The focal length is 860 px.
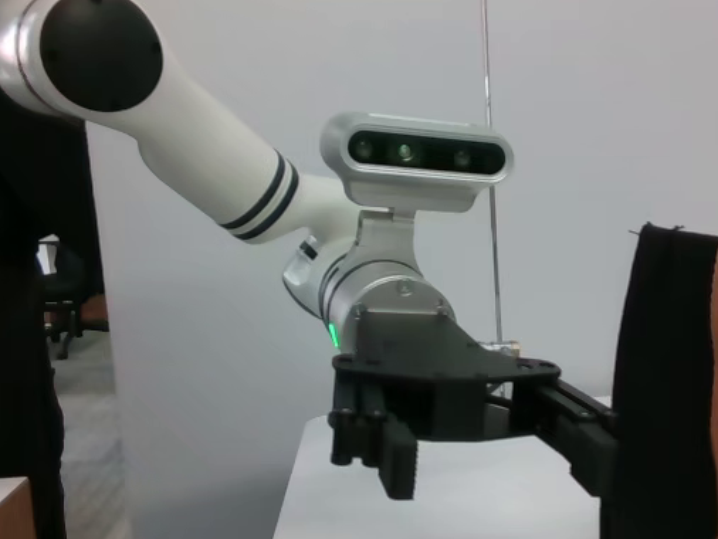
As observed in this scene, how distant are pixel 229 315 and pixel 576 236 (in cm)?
34.7

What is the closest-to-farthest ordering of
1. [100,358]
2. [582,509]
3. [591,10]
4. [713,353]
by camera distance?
[713,353]
[582,509]
[591,10]
[100,358]

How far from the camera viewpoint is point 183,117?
0.474 meters

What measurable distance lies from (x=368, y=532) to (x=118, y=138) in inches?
17.92

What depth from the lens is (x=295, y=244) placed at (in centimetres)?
83.4

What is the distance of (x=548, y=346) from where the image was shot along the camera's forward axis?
2.753 ft

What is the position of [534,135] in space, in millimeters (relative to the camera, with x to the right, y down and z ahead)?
(167, -128, 811)

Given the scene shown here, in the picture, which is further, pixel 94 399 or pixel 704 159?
pixel 94 399

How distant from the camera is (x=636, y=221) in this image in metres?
0.818

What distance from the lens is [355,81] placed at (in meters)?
0.812

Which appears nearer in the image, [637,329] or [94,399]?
[637,329]

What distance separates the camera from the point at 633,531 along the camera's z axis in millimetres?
406

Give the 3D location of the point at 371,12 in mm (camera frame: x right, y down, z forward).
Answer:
(11, -240, 802)

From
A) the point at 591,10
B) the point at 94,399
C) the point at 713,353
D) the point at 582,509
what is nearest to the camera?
the point at 713,353

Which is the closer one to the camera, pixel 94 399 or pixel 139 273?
pixel 139 273

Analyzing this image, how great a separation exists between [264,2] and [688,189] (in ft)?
1.436

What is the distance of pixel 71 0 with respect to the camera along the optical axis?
42.3 centimetres

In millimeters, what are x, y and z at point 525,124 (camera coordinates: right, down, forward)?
(158, -138, 810)

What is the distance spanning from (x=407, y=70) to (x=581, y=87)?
164 millimetres

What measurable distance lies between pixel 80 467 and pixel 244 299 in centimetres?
212.5

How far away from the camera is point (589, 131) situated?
0.808 metres

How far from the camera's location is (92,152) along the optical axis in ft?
2.734

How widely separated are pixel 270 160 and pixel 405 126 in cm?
12.4
